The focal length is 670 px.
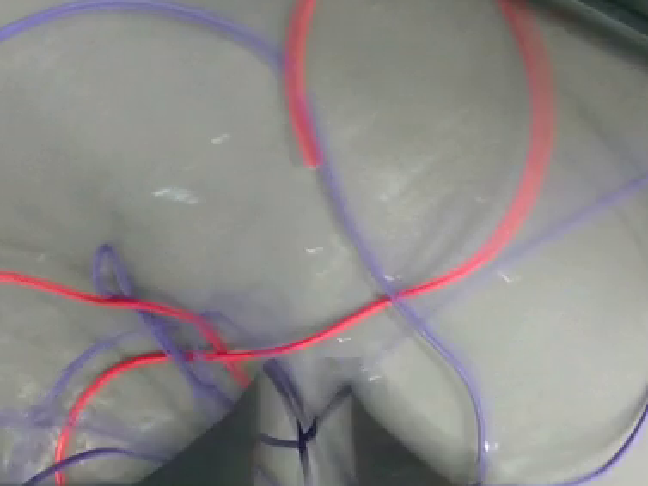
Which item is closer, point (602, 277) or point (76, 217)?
point (76, 217)

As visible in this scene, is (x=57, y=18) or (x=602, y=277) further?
(x=602, y=277)

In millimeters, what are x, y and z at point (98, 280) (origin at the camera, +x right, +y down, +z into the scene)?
(-61, 10, 178)

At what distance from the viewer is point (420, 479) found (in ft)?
0.272

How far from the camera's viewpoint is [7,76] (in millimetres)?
166

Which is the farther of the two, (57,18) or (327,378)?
(327,378)

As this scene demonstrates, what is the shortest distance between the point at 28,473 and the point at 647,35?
195 millimetres

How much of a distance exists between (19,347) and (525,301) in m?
0.144

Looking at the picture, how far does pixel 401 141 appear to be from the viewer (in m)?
0.185

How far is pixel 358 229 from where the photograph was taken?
188 mm

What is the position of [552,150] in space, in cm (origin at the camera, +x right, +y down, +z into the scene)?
(6.4, -2.6, 19.2)

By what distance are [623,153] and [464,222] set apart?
0.050 m

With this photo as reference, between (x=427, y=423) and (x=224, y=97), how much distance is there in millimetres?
112

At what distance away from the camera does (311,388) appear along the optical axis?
19.4 centimetres

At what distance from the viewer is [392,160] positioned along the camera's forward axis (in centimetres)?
18.6

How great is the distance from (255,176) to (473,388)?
0.092 meters

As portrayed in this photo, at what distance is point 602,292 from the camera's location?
8.01 inches

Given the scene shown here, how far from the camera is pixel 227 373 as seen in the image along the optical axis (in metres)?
0.189

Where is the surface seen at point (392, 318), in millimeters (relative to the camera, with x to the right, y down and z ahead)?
(20, 22, 194)

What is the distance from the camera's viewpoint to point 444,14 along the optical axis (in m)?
0.180

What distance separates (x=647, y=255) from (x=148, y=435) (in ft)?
0.514
